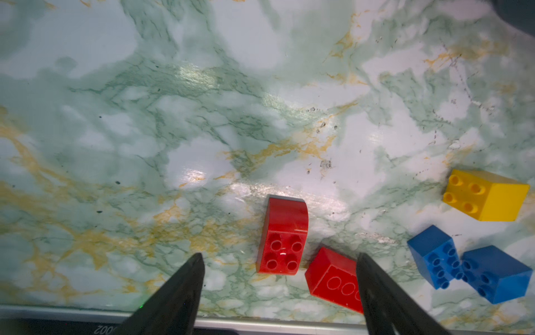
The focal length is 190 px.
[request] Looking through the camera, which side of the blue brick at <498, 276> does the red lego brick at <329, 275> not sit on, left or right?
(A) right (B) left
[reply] (A) right
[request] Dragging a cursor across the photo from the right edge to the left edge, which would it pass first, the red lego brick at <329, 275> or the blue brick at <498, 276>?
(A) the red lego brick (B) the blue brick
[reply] (B) the blue brick
